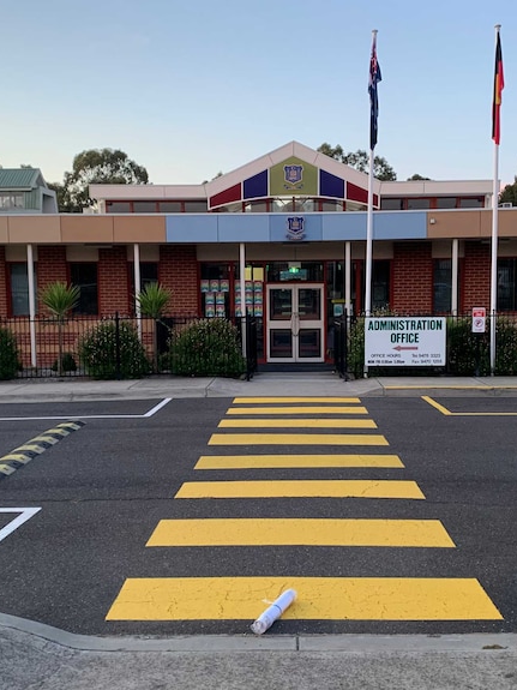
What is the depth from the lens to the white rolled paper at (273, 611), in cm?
409.4
